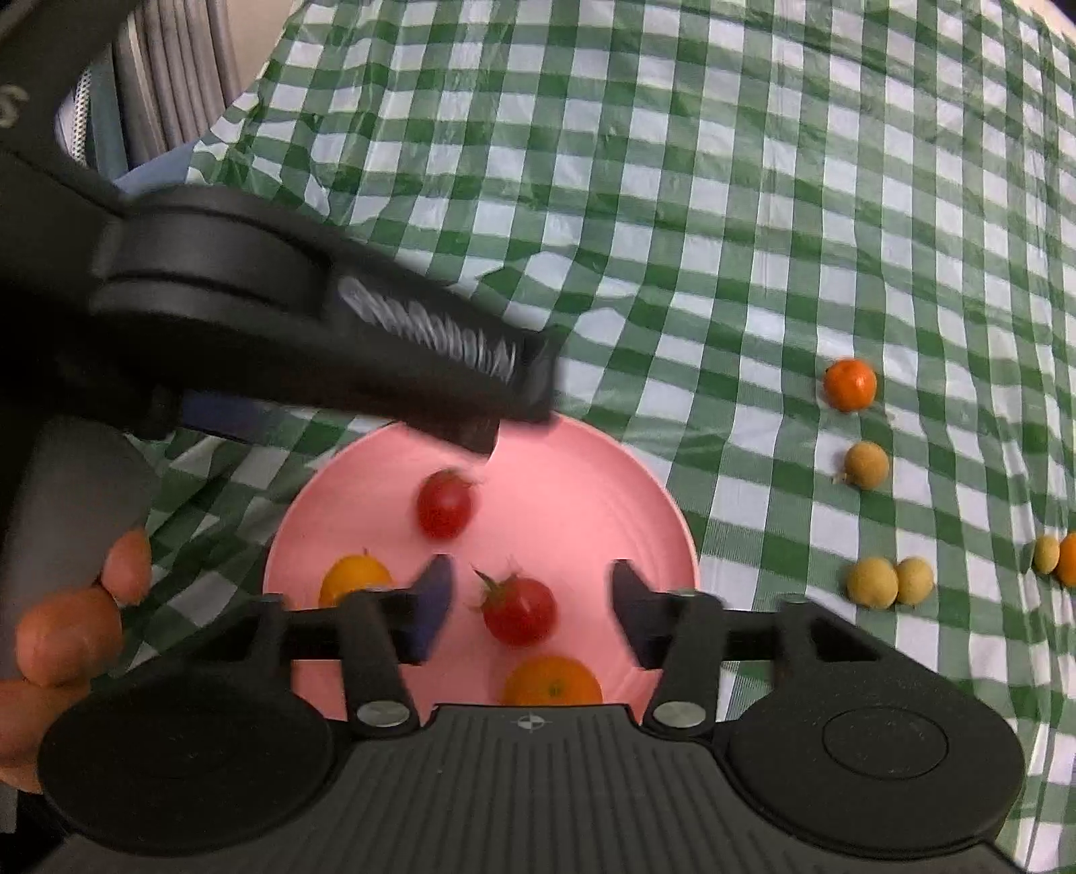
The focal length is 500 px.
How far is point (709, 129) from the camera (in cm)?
36.2
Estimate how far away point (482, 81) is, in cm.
37.9
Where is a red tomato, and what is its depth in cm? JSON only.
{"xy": [446, 502], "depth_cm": 23.6}
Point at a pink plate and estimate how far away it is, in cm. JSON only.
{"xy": [565, 505], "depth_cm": 25.4}
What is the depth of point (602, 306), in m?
0.369
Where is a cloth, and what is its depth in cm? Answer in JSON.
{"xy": [738, 198], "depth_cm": 37.1}
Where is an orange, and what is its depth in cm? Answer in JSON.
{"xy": [547, 681], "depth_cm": 17.1}
